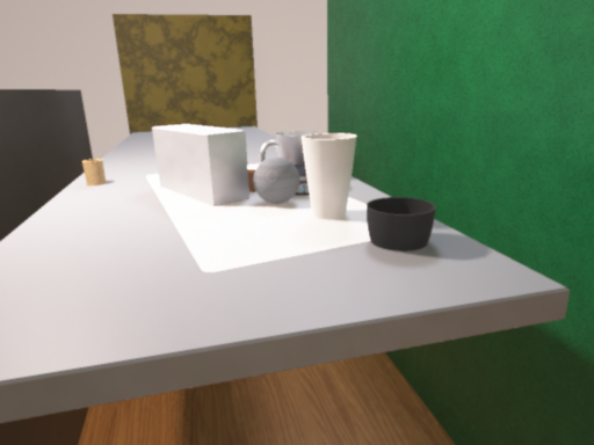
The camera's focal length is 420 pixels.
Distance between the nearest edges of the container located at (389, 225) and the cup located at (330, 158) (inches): 2.4 in
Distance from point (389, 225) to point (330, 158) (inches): 4.9 in
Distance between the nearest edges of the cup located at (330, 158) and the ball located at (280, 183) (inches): 1.5 in
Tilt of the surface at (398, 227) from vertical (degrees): 4 deg
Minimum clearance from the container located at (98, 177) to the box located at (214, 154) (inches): 4.7 in
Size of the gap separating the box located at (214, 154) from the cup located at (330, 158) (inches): 4.5 in
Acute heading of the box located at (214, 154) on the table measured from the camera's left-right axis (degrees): 49 deg
